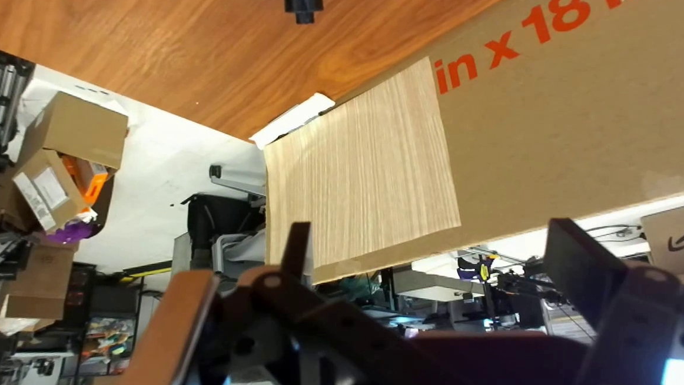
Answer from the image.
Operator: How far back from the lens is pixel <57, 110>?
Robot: 1.35 metres
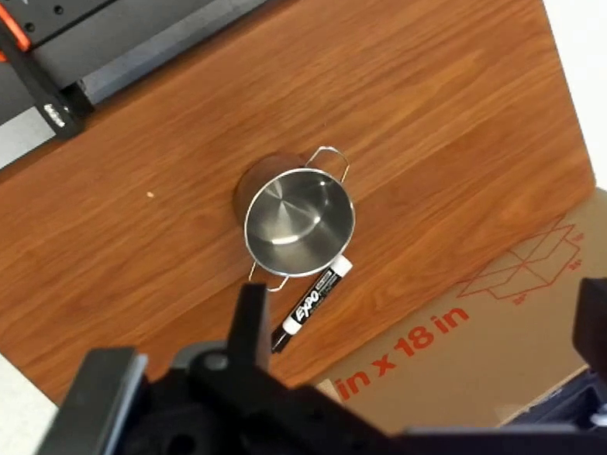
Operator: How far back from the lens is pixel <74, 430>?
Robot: 0.09 metres
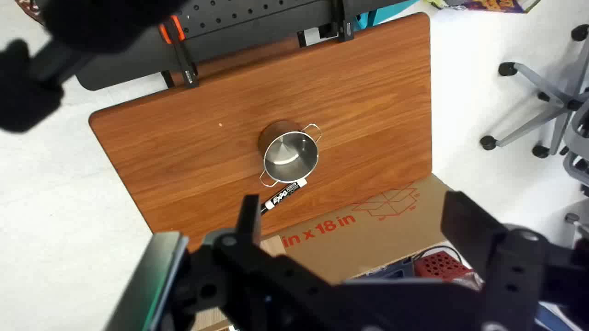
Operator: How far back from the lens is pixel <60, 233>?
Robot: 1.37 metres
